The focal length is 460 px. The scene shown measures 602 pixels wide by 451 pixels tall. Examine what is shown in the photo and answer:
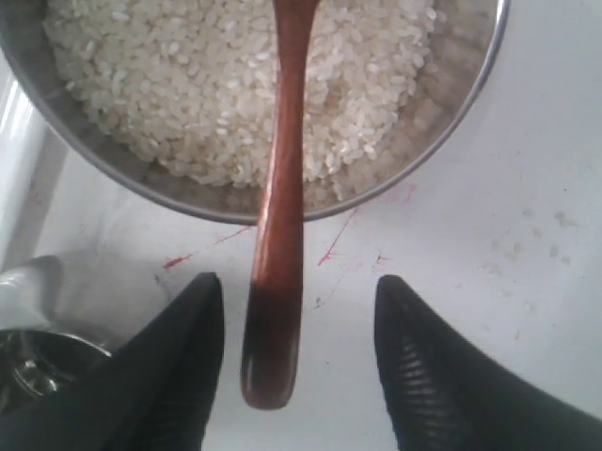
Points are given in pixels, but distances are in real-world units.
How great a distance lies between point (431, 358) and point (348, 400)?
0.461 feet

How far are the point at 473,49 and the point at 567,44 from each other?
0.389 feet

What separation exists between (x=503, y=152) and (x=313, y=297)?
11.4cm

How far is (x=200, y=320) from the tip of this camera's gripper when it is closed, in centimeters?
2.7

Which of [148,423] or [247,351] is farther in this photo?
[247,351]

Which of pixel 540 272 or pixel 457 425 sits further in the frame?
pixel 540 272

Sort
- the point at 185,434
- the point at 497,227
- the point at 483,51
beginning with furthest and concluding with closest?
the point at 497,227 → the point at 483,51 → the point at 185,434

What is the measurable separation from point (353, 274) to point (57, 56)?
0.468ft

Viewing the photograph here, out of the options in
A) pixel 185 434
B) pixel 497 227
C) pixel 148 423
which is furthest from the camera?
pixel 497 227

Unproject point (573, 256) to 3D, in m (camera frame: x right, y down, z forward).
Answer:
(0.138, 0.027, 0.237)

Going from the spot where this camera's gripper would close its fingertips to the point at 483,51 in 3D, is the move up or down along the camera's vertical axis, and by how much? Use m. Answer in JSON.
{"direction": "up", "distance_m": 0.077}

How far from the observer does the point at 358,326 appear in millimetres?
215

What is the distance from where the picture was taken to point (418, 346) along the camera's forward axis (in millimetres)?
97

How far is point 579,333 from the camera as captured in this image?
24.2 centimetres

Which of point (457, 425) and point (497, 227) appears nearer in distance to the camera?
point (457, 425)

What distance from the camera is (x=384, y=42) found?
0.15m

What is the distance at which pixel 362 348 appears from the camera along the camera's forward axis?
0.22 m

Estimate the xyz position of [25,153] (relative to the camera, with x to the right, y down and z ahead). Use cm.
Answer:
(-10.3, -1.9, 17.6)

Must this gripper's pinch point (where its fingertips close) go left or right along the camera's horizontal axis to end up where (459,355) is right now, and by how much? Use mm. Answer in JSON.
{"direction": "right", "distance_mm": 31}

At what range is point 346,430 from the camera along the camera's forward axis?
0.22 metres

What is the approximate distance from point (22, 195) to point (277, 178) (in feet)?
0.38

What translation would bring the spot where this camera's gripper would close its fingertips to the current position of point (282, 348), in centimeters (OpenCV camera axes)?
(-0.4, 0.5, -0.1)

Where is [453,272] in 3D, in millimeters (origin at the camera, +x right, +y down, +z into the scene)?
(74, 33, 223)

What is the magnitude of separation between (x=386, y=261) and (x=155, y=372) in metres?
0.15

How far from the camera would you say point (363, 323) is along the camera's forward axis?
21.5 cm

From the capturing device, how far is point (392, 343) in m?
0.11

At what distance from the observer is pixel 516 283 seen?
232 mm
